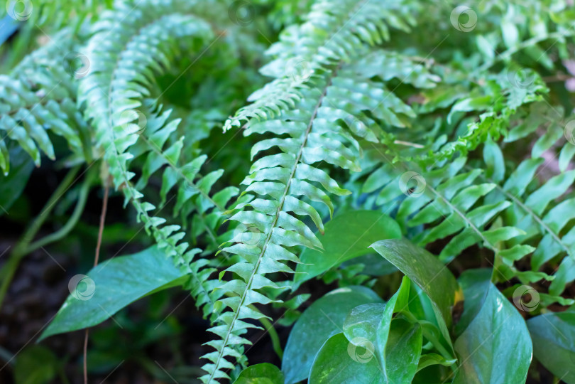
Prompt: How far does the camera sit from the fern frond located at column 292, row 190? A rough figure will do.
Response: 17 inches.

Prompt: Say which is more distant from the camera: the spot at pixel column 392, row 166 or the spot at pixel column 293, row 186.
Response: The spot at pixel column 392, row 166.

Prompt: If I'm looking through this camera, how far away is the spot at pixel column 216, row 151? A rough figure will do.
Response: 23 inches.

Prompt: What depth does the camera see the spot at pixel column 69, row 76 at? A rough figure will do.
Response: 22 inches.

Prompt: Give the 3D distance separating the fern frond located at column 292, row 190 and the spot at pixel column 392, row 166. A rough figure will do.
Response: 5 inches.

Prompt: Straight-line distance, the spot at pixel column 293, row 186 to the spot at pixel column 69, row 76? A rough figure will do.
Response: 11 inches.

